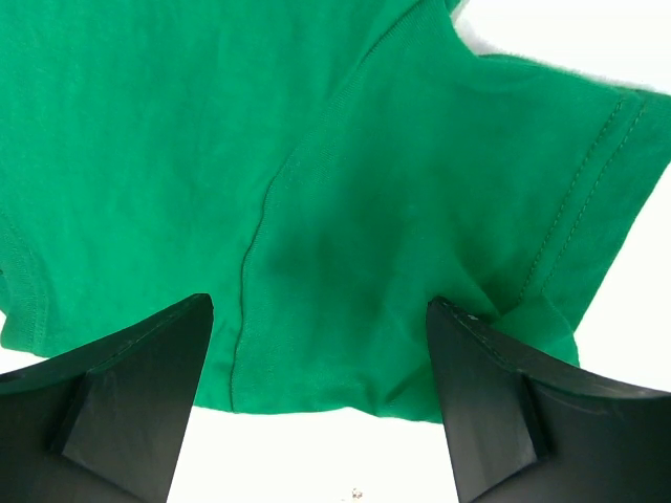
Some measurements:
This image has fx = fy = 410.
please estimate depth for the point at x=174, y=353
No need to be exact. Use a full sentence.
The image puts the point at x=174, y=353 at a depth of 115 mm.
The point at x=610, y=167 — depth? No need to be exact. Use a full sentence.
The camera is separated from the point at x=610, y=167 by 124 mm.
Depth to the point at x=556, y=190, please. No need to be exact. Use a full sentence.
The camera is separated from the point at x=556, y=190 by 133 mm.
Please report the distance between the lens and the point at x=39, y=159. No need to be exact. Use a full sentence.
In camera coordinates, the point at x=39, y=159 has a depth of 194 mm.
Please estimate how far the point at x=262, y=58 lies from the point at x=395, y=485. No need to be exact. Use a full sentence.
A straight line from the point at x=262, y=58 to the point at x=395, y=485 would be 206 mm long.
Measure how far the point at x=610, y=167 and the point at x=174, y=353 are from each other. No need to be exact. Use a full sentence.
Measured point to point, the point at x=610, y=167 and the point at x=174, y=353 are 141 mm apart.
